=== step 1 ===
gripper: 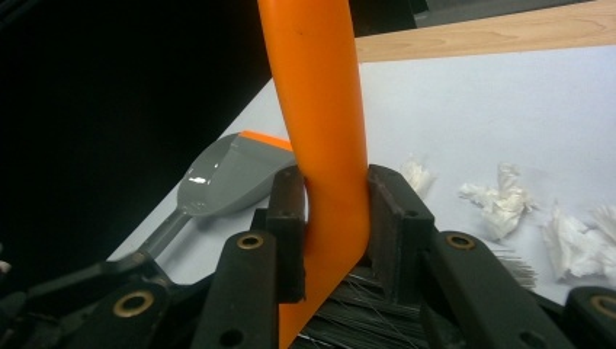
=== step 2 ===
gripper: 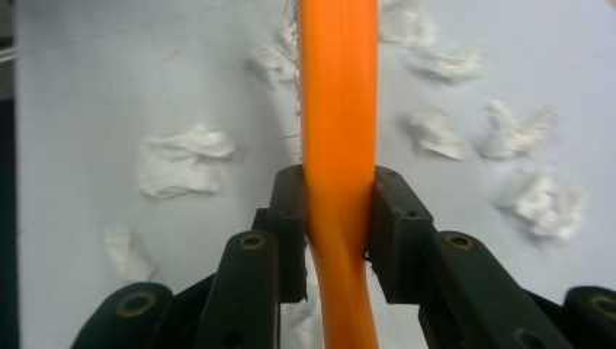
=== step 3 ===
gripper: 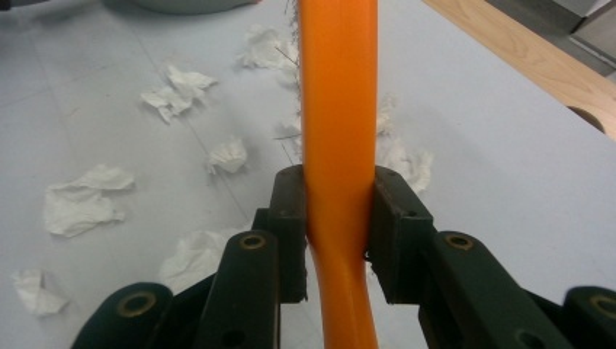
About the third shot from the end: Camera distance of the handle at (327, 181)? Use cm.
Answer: About 9.5 centimetres
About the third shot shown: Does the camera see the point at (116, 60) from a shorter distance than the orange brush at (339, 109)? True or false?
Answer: False
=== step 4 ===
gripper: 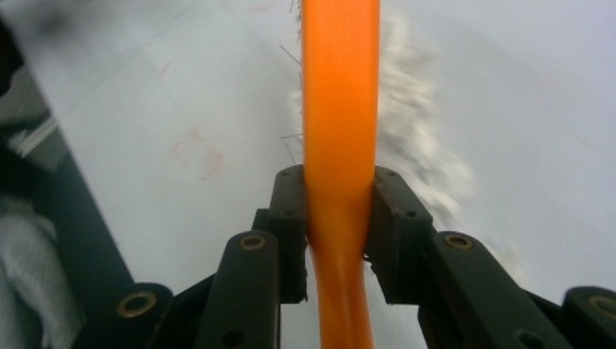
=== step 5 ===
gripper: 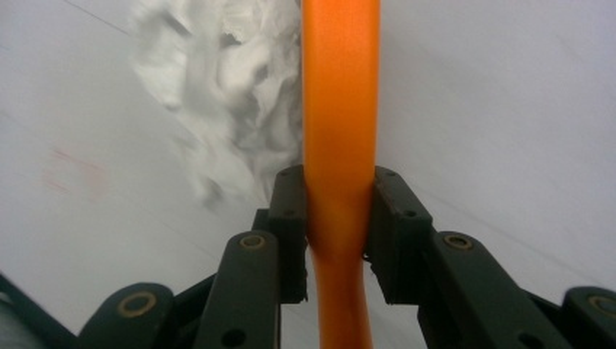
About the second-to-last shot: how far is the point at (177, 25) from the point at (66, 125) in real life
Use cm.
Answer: About 14.6 centimetres
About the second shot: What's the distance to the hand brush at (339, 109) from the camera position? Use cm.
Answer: About 8.8 centimetres
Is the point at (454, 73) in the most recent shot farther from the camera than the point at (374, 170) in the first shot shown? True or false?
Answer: True
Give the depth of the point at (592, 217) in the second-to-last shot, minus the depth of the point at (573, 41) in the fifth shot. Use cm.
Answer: 5.4 centimetres
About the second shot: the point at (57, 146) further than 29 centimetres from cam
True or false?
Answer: False
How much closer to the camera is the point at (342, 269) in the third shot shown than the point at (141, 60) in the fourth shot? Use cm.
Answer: 20.8 centimetres
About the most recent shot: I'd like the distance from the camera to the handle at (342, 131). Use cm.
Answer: About 9.0 centimetres
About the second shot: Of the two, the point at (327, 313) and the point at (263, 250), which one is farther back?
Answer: The point at (327, 313)
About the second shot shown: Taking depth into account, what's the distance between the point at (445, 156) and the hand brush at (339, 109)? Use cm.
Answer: About 16.1 centimetres
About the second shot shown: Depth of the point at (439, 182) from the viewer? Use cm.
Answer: About 21.5 centimetres
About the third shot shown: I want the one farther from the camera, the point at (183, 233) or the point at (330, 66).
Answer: The point at (183, 233)
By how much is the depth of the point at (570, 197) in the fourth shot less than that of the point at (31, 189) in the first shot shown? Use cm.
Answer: 39.9 centimetres
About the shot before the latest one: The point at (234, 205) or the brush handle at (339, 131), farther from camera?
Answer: The point at (234, 205)
